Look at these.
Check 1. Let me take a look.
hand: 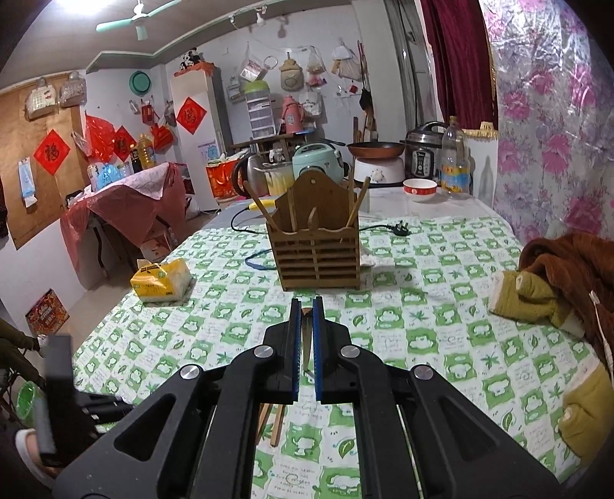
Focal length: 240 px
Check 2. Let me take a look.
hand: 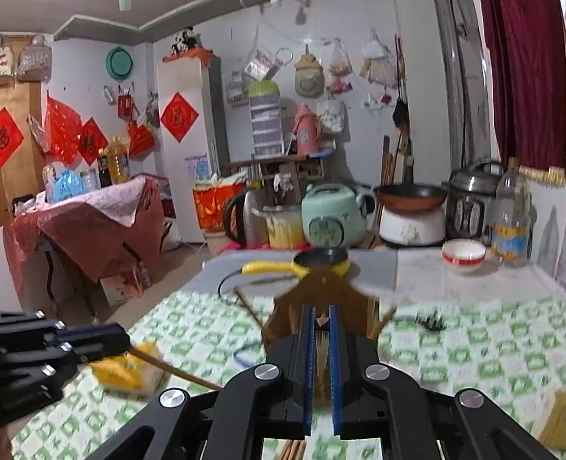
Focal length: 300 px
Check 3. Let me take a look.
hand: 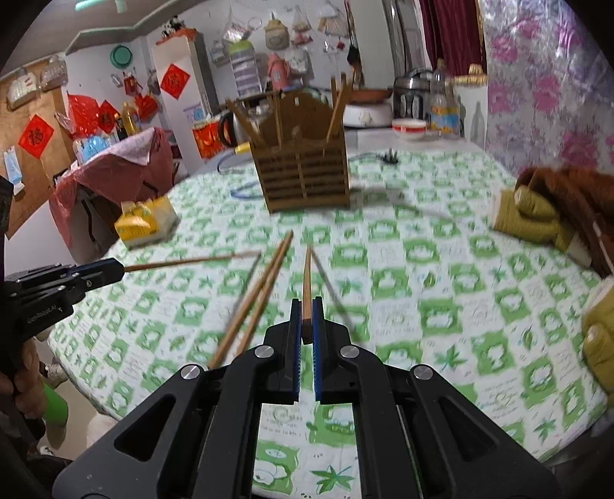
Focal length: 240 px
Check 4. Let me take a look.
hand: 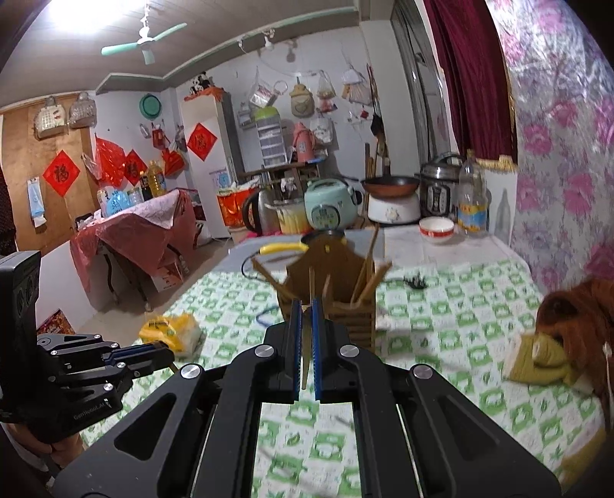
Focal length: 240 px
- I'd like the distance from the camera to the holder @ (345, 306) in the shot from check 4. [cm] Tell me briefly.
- The holder @ (345, 306) in the shot from check 4 sits about 32.6 cm away.
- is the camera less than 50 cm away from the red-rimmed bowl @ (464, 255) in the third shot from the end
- No
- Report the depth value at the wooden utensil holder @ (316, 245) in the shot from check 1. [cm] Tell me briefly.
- The camera is 37.5 cm from the wooden utensil holder @ (316, 245) in the shot from check 1.
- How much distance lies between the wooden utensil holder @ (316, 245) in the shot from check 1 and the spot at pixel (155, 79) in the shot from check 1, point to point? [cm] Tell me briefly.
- It's about 343.1 cm.
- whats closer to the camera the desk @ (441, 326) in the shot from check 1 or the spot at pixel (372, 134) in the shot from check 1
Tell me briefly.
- The desk @ (441, 326) in the shot from check 1 is closest.
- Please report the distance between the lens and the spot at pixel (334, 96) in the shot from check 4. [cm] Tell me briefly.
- Roughly 205.8 cm.
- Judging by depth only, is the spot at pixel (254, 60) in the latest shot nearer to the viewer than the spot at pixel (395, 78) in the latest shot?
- No
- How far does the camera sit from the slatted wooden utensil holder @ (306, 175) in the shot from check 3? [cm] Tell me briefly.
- Depth: 35.8 cm.
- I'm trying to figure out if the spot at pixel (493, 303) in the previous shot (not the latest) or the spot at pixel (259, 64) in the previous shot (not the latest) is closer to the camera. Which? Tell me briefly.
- the spot at pixel (493, 303) in the previous shot (not the latest)
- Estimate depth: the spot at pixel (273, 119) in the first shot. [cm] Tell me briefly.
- 203.1 cm.
